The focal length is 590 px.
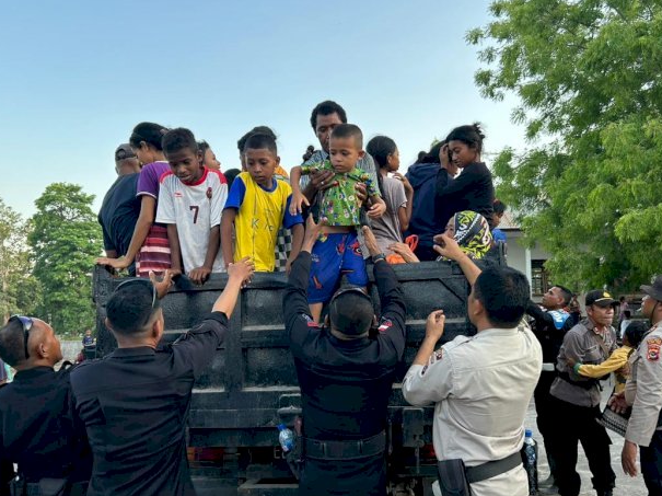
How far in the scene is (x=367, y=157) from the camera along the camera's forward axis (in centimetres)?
358

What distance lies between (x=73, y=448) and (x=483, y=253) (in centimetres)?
227

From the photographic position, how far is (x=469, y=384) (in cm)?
237

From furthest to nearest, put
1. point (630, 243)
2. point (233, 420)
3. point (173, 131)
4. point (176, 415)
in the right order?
point (630, 243), point (173, 131), point (233, 420), point (176, 415)

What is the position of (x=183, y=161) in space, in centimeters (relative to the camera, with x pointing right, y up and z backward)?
(-86, 50, -347)

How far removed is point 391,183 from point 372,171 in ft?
0.94

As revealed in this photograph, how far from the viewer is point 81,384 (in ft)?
7.47

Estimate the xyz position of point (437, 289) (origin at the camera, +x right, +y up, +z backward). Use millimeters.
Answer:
(551, -216, -3014)

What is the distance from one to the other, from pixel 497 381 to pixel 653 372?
157 cm

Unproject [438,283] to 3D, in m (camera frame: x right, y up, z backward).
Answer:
(0.56, -0.18, -3.02)

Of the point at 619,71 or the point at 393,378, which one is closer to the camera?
the point at 393,378

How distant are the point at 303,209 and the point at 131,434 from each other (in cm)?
160

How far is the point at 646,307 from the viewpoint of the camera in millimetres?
3589

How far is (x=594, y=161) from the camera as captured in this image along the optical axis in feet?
42.4

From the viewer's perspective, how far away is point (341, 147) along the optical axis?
10.2 feet

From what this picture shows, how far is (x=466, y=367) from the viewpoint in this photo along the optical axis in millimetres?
2376

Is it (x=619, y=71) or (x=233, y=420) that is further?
(x=619, y=71)

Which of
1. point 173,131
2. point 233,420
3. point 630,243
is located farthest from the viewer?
point 630,243

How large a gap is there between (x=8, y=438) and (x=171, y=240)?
1.43 m

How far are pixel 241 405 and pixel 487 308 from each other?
52.7 inches

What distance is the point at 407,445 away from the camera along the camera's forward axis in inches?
109

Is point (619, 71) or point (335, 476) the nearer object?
point (335, 476)

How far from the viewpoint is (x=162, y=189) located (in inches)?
142
